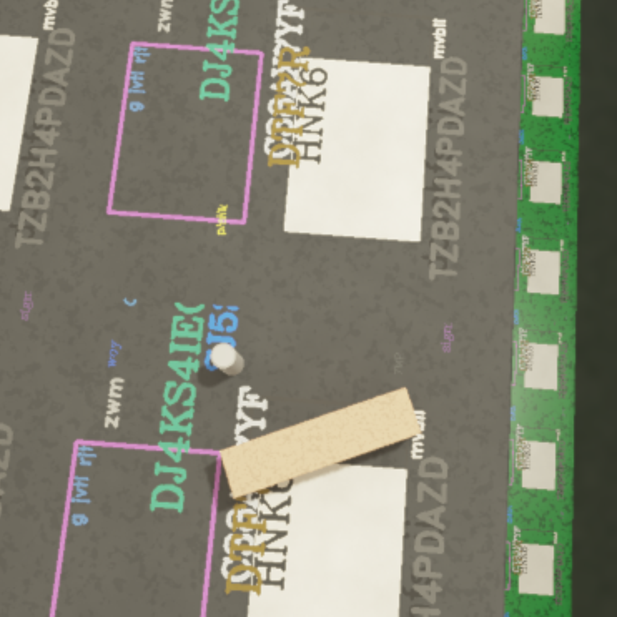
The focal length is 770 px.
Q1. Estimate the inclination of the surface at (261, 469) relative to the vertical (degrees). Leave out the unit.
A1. 90

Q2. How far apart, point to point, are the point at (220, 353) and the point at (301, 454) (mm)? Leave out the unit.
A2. 94

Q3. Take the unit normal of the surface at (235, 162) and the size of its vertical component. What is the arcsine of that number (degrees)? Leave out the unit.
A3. 90

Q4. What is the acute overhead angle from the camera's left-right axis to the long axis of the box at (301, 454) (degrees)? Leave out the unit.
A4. 18

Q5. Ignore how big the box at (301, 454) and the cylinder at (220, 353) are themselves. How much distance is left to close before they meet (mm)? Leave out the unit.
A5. 55

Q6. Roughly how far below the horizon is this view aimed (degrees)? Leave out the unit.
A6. 79

